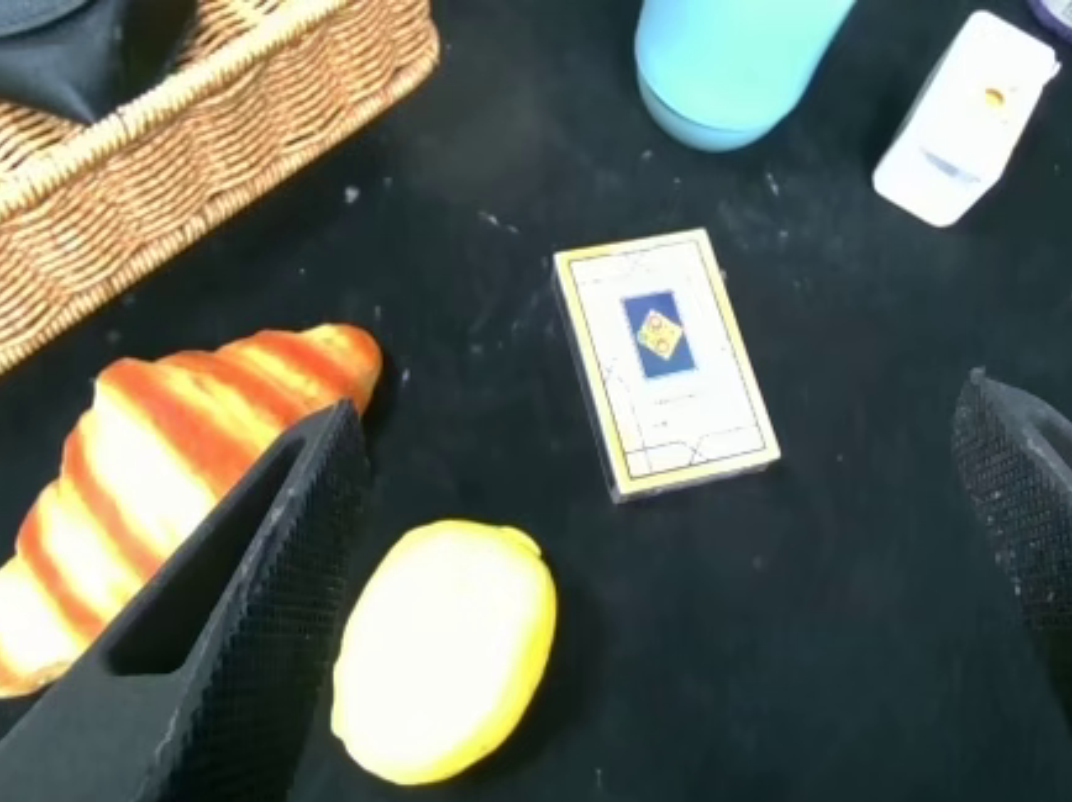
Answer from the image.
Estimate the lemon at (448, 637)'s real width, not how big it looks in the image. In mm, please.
55
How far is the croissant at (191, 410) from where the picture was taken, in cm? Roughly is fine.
24
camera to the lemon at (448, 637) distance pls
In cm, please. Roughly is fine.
22
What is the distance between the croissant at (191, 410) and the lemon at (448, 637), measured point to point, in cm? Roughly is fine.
10
